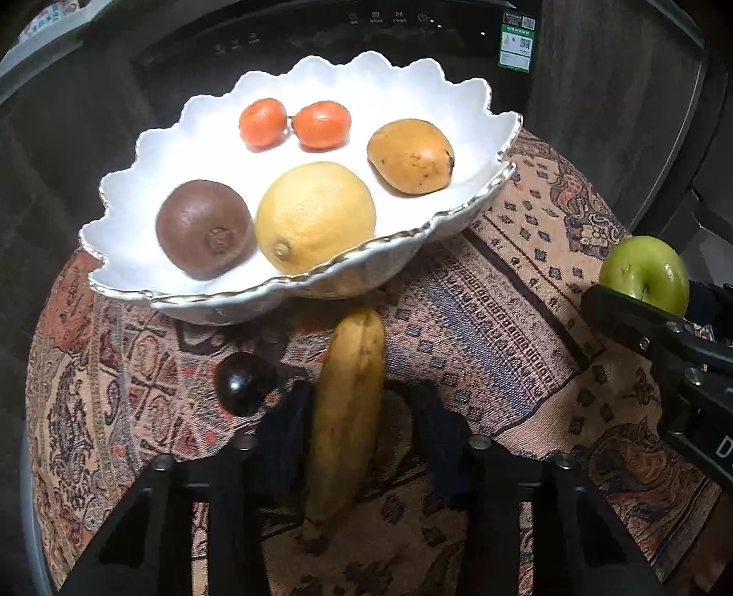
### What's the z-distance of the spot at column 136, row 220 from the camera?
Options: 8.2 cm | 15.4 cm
15.4 cm

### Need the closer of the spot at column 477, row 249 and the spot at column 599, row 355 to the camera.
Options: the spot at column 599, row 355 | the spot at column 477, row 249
the spot at column 599, row 355

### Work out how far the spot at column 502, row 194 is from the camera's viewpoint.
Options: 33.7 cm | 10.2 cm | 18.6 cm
18.6 cm

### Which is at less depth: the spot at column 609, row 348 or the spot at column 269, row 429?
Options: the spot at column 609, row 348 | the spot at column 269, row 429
the spot at column 269, row 429

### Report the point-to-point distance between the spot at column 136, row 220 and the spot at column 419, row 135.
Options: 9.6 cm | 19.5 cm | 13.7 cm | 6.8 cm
19.5 cm

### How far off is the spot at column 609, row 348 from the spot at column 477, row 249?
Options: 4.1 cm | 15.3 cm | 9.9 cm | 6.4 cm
9.9 cm

